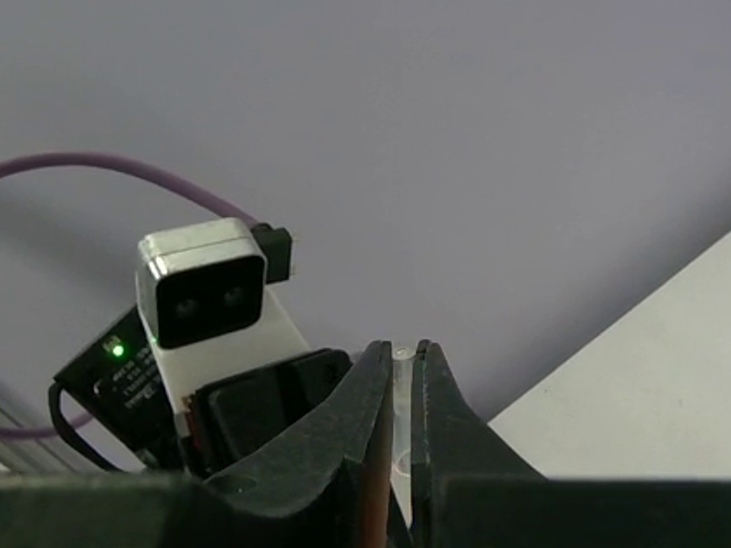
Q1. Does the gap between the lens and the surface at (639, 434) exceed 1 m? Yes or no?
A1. no

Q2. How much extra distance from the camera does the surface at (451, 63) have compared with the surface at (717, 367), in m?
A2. 0.104

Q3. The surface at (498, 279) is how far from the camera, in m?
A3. 0.800

